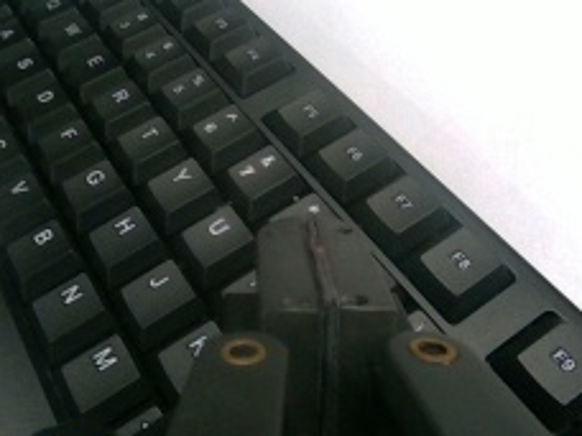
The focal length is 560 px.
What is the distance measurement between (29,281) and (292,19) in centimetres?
13.6

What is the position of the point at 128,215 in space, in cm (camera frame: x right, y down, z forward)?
(-4.1, -0.1, 13.7)

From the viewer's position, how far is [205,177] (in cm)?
14.3

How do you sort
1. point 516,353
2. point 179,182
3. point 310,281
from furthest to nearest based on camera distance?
point 179,182 > point 516,353 > point 310,281

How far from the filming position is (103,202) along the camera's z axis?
14.0 cm

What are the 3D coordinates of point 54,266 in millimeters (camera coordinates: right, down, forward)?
(-57, 12, 131)

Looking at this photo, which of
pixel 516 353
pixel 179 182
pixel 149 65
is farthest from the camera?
pixel 149 65

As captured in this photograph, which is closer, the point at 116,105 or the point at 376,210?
the point at 376,210

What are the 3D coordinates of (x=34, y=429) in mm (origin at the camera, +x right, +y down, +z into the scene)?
(-53, 44, 111)

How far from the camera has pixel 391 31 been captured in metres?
0.203

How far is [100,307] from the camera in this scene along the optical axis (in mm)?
124

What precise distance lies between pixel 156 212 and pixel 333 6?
118 millimetres

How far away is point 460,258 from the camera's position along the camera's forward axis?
126 mm

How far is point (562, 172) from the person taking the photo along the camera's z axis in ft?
0.549

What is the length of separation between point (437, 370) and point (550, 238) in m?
0.105

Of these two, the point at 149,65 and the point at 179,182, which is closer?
the point at 179,182

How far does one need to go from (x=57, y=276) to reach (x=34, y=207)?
0.023 m

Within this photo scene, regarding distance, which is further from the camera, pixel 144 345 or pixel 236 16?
pixel 236 16

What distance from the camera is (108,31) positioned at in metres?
0.180

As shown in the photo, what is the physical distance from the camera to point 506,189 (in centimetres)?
16.4

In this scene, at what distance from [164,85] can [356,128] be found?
2.33 inches

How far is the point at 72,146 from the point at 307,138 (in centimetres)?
6.5

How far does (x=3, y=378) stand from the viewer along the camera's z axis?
4.61 inches
